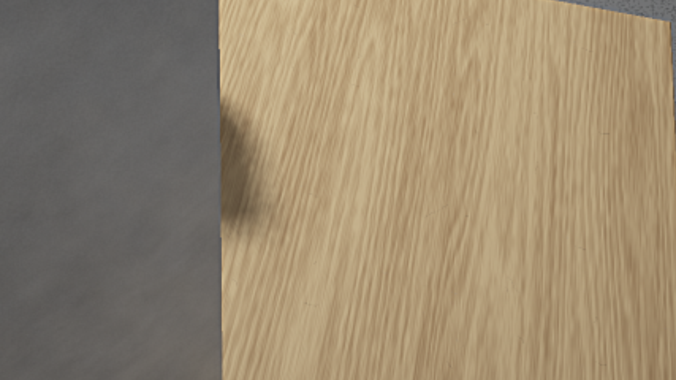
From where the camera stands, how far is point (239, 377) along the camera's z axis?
0.687m

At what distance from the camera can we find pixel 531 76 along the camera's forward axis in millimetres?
862

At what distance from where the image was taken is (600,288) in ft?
2.462

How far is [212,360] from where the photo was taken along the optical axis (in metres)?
0.549
